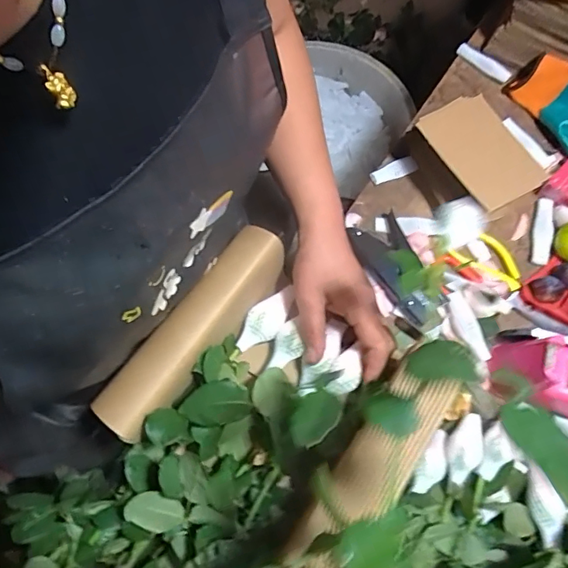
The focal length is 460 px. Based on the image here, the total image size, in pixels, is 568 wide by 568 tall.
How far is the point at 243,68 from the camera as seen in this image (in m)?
0.31

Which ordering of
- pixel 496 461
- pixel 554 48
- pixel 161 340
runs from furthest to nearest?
pixel 554 48, pixel 496 461, pixel 161 340

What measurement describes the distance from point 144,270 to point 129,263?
0.02m

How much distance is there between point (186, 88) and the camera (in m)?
0.26

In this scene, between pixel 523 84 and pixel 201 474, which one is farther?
pixel 523 84

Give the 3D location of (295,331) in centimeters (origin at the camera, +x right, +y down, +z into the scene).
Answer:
(1.1, 4.7, 45.2)

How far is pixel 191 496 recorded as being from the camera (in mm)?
368

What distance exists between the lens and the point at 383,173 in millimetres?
653

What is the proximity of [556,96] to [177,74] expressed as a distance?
638 mm

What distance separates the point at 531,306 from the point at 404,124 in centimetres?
84.7

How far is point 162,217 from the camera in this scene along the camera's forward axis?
0.941 ft

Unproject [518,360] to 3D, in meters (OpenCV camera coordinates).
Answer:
(0.249, 0.081, 0.491)

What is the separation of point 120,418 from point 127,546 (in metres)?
0.13

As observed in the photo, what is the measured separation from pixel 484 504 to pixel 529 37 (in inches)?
24.82

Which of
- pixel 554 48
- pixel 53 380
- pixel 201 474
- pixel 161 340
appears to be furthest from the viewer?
pixel 554 48

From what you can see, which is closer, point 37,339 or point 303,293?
point 37,339

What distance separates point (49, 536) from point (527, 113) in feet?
2.60

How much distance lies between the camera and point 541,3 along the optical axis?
0.62 metres

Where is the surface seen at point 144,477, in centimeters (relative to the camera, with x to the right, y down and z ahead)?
(-12.1, 16.8, 40.0)

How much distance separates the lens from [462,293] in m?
0.58

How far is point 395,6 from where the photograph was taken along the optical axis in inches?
77.85

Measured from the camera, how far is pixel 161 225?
291 mm

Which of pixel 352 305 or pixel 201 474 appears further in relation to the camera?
pixel 352 305
